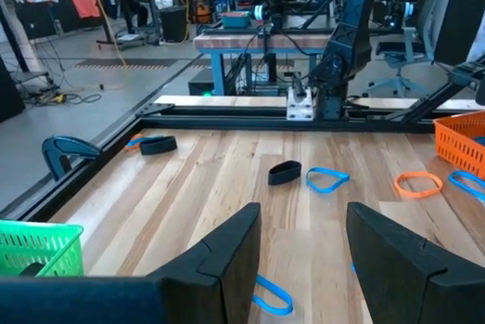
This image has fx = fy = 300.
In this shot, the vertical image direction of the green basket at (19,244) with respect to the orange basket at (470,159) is down.
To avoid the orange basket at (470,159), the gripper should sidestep left.
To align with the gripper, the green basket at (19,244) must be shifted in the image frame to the right.
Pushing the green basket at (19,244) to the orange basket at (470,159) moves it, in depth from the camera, farther
